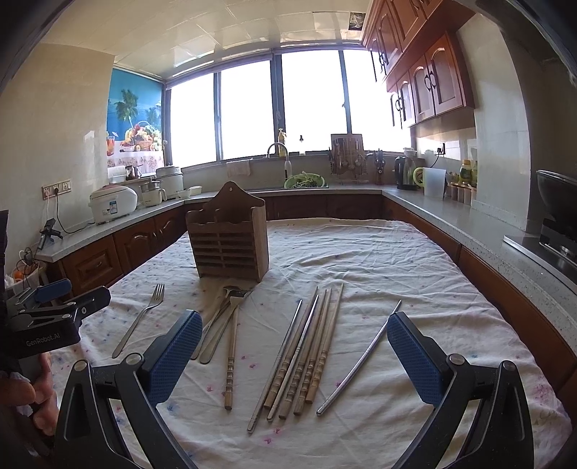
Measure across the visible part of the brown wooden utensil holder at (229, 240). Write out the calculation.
Actual size ≈ 19.2 cm
Opposite edges: (224, 183), (229, 278)
Size in pixels = √((229 - 224)² + (278 - 183)²) = 95 px
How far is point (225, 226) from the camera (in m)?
0.385
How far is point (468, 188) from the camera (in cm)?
77.9
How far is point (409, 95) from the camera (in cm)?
110.8
